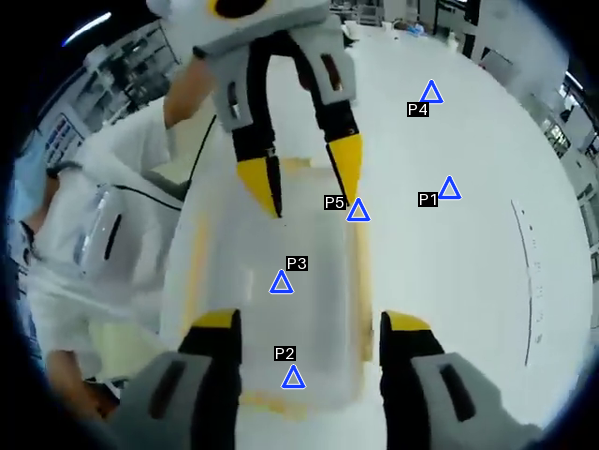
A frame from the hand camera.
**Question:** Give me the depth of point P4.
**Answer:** 31.9 centimetres

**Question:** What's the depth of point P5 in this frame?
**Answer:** 21.6 centimetres

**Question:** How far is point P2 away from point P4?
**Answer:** 58.9 centimetres

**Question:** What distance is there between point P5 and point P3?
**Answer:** 11.5 centimetres

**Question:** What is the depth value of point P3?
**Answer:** 19.5 centimetres

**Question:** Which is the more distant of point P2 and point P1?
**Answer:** Point P1

